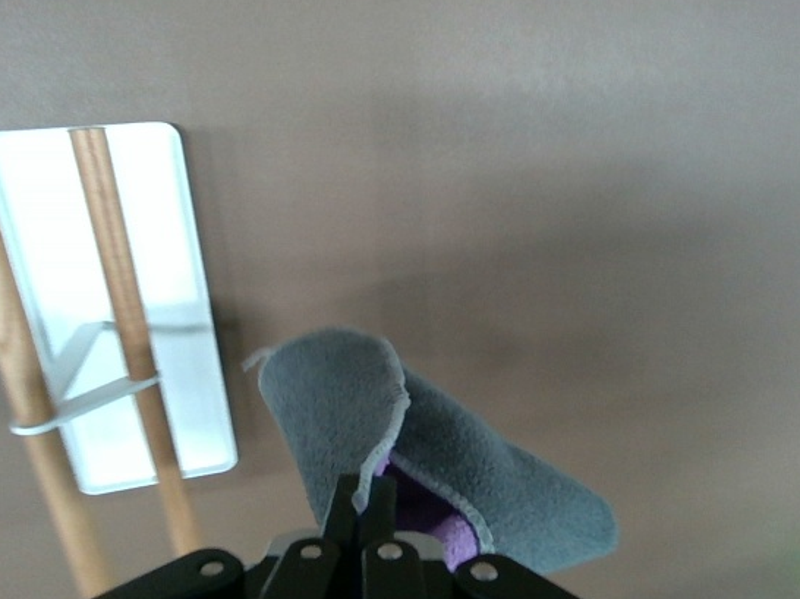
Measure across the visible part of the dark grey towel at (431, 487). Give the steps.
Real span ~ 12.2 cm
Edge pixels: (262, 364), (547, 572)
Span in the image = sqrt((547 - 262)**2 + (572 - 364)**2) = 353 px
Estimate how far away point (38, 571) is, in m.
0.406
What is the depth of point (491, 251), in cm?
41.5
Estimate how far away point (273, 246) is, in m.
0.374
